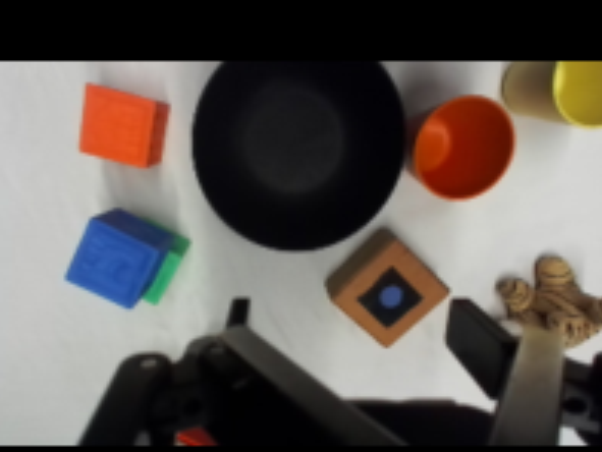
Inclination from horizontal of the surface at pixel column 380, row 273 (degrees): 1
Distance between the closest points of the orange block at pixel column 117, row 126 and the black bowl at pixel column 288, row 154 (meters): 0.030
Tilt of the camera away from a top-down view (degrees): 14
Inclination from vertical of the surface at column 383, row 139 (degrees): 24
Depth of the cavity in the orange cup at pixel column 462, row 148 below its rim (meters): 0.076
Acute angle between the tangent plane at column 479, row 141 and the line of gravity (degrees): 10
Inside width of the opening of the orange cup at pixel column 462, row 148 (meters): 0.072
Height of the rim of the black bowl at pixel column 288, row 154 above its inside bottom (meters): 0.058
